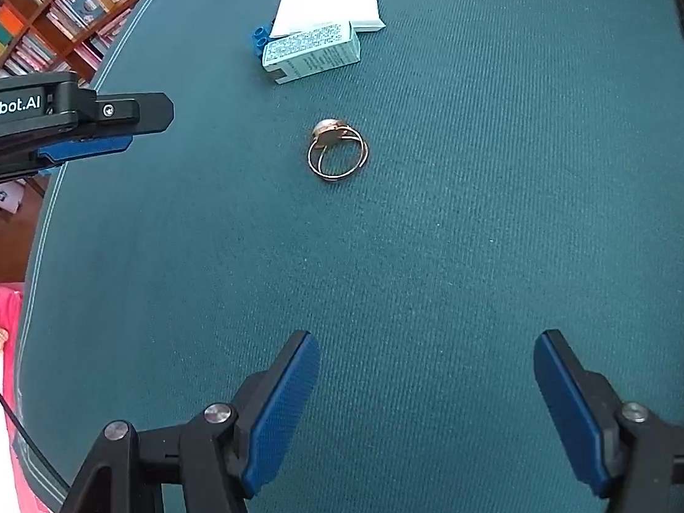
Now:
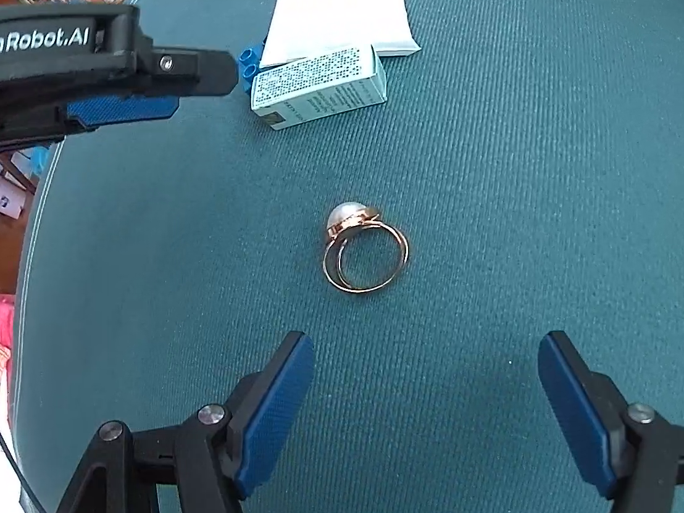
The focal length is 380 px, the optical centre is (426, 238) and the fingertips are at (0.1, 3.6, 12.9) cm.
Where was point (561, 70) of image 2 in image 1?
[499, 40]
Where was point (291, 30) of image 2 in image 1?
[292, 14]
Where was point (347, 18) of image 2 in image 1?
[332, 5]
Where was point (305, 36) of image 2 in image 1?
[302, 17]
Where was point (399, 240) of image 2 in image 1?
[361, 142]
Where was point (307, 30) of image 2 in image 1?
[303, 13]
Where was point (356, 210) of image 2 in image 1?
[332, 122]
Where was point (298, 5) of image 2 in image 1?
out of view
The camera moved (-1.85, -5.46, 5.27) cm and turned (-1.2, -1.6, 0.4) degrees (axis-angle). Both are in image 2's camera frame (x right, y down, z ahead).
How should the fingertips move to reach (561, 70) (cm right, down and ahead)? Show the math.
In image 1: (499, 40)
Lens distortion: too large to triangulate
Depth by eye ≈ 16.1 cm
Right of the camera ≈ 6.5 cm
Down from the camera ≈ -8.0 cm
From the fingertips = (right, down, depth) - fingertips = (6.5, -8.0, 16.1) - (0.1, 3.6, 12.9) = (6.4, -11.6, 3.2) cm
Between the fingers? no
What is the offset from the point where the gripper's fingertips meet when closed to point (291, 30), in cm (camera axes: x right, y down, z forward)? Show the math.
In image 1: (292, 14)
Lens distortion: too large to triangulate
Depth by eye ≈ 16.2 cm
Right of the camera ≈ -6.8 cm
Down from the camera ≈ -10.5 cm
From the fingertips = (right, down, depth) - fingertips = (-6.8, -10.5, 16.2) - (0.1, 3.6, 12.9) = (-6.9, -14.1, 3.3) cm
Between the fingers? no
